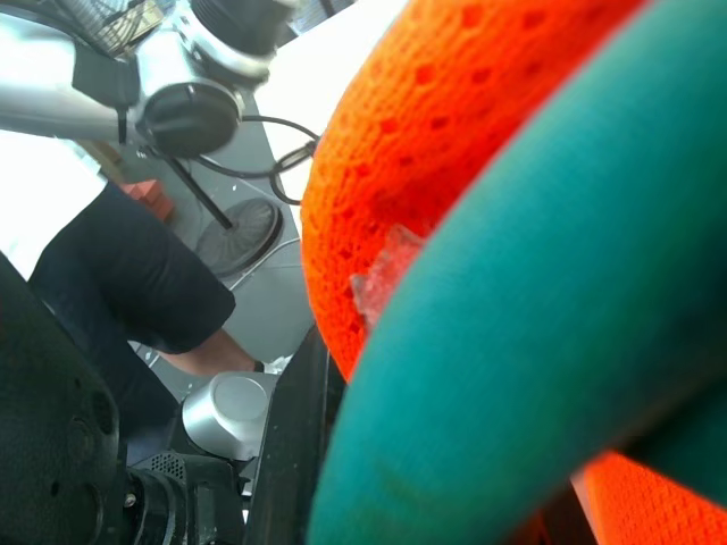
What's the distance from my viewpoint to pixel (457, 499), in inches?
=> 2.2
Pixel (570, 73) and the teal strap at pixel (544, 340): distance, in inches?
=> 1.5
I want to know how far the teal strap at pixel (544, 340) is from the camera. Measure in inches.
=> 2.1
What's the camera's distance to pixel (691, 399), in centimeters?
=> 5.7
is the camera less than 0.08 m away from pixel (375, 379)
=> Yes.
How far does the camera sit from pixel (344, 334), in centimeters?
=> 6.9
